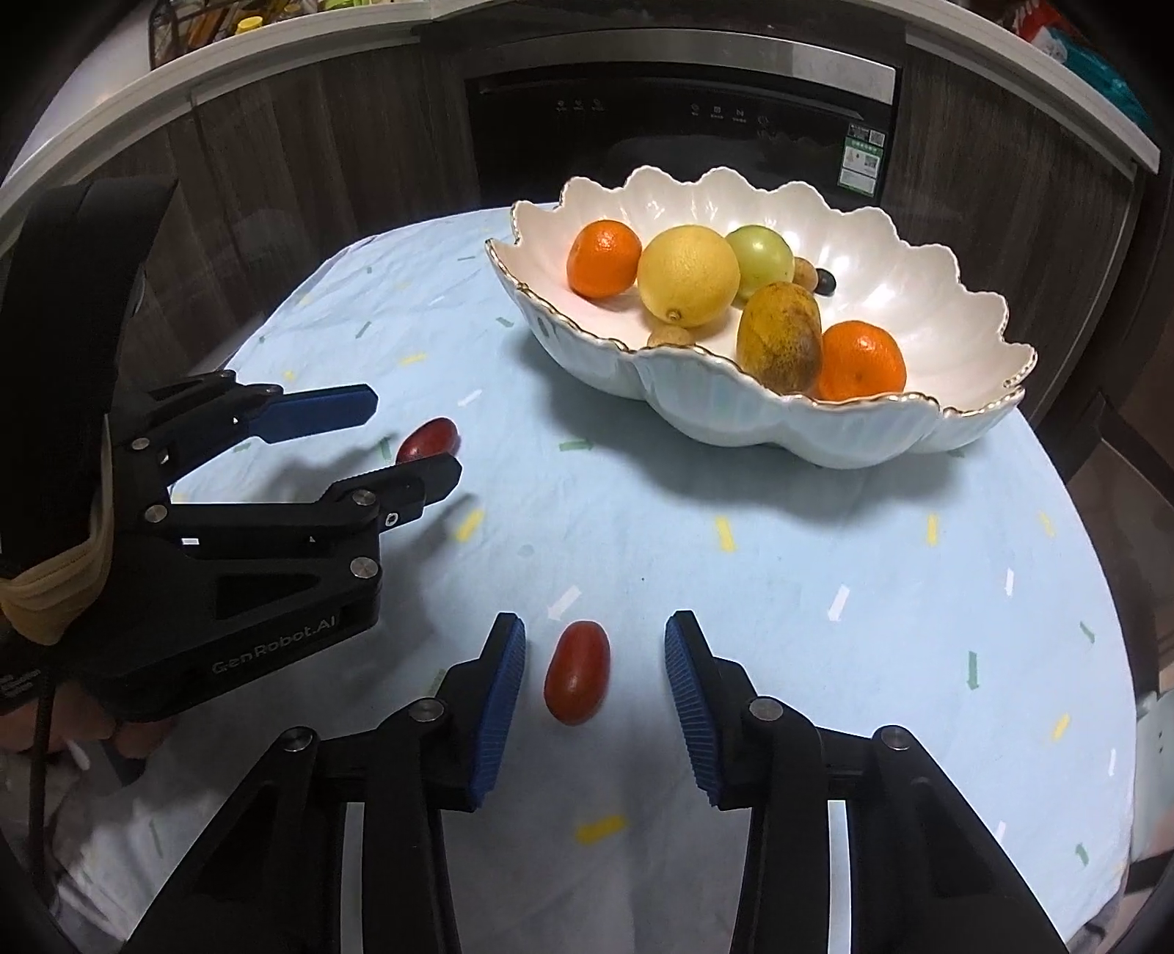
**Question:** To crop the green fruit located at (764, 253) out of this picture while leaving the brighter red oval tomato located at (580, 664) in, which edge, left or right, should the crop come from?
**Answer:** right

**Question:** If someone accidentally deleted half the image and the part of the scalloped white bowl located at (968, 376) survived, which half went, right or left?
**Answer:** left

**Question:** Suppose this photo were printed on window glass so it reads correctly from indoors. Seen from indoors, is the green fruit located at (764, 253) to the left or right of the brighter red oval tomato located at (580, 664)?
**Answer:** right

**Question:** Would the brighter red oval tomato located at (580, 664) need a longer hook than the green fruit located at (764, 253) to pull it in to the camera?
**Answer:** no

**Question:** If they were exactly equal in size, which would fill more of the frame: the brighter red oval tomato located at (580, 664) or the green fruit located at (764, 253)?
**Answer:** the brighter red oval tomato

